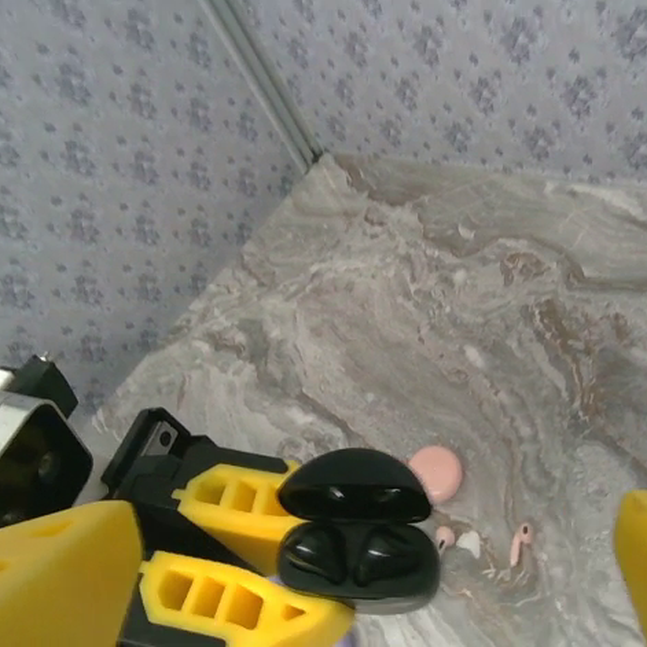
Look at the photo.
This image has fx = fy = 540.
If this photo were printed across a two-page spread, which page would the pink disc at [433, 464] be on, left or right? right
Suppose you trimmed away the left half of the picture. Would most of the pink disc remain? yes
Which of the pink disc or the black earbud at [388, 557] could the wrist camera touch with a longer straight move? the pink disc
